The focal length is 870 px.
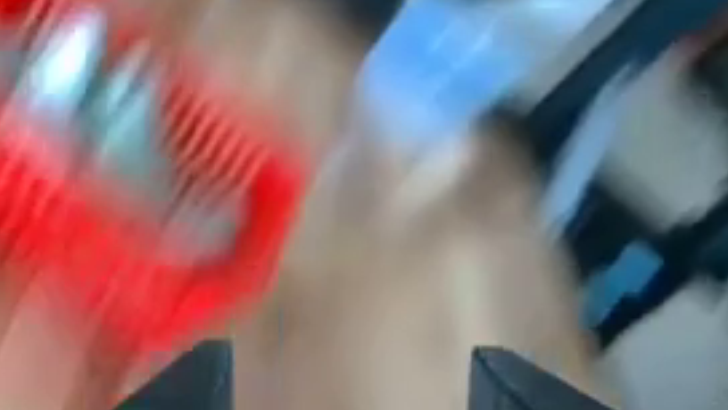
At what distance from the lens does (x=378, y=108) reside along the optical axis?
65.5 centimetres

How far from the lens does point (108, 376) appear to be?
30.2 cm

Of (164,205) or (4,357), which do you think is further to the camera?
(164,205)

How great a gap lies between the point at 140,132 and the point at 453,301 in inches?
10.10

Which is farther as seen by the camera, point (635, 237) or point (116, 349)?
point (635, 237)

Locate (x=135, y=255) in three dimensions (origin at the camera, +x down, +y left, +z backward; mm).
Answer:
(17, 75, -278)

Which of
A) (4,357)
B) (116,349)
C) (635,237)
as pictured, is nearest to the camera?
(4,357)

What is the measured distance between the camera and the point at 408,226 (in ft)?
1.829

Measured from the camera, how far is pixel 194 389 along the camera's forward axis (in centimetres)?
8.8

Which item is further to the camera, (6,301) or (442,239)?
(442,239)

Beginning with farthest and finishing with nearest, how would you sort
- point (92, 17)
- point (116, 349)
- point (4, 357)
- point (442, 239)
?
point (442, 239) > point (92, 17) > point (116, 349) > point (4, 357)

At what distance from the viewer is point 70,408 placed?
281 mm

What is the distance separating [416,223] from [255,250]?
0.826ft

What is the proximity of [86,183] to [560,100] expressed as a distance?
617 mm

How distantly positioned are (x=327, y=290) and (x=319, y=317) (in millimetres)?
24

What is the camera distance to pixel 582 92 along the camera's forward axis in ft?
2.663

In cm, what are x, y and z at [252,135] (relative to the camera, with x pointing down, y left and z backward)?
(-2.9, 4.8, -36.9)

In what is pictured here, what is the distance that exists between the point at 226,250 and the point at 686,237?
0.741 m

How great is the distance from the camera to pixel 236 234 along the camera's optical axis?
0.357 m

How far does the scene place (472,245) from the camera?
0.610m

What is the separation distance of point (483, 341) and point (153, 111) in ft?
0.847

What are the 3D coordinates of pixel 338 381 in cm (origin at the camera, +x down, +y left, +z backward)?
(8.1, 1.2, -39.5)

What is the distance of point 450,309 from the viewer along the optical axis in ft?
1.714
